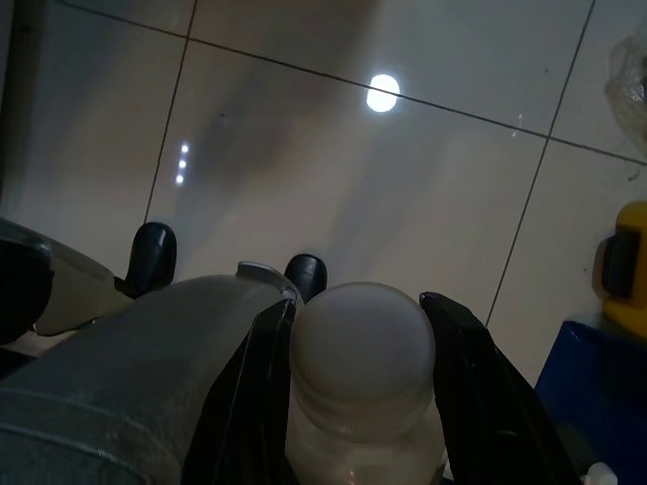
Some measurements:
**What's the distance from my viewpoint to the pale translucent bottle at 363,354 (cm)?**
9.1 cm

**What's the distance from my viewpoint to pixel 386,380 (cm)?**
8.8 cm

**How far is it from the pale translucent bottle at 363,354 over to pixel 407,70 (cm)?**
58.8 cm

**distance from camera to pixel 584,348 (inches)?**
24.5 in

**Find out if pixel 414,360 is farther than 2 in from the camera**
yep

